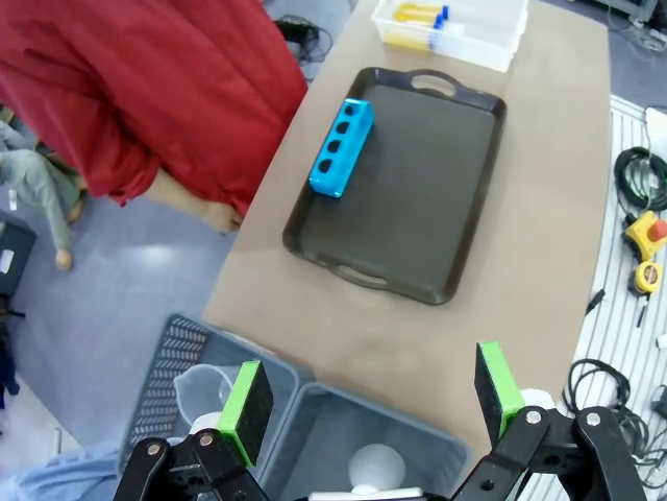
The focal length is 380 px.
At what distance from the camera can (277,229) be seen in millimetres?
646

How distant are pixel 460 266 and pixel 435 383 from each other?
17.8cm

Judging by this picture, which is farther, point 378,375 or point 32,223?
point 32,223

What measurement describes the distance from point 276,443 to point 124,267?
5.746 ft

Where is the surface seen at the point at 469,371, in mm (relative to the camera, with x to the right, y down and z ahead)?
(198, 170, 524)

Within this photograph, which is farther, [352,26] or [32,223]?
[32,223]

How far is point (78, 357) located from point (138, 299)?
577 millimetres

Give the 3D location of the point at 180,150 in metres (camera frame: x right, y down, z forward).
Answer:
(-0.283, -0.192, 0.631)

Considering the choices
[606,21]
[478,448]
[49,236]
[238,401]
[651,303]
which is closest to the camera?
[238,401]

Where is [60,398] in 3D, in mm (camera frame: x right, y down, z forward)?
(-1637, 839, 1710)

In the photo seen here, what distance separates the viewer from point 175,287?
5.600 ft

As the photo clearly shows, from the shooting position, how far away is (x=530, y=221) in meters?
0.560

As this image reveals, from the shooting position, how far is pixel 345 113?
0.613 m

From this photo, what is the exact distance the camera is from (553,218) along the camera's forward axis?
0.553 m

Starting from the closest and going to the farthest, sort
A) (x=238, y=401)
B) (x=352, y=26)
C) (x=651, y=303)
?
1. (x=238, y=401)
2. (x=651, y=303)
3. (x=352, y=26)

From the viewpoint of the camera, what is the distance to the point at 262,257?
2.094ft

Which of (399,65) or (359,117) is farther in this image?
(399,65)

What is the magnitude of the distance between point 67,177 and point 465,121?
2.231 m

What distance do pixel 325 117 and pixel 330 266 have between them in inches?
11.68

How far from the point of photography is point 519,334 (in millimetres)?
522

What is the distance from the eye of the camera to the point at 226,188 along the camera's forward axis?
0.754 metres

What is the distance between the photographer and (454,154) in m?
0.610

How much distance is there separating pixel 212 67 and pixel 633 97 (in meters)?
1.986
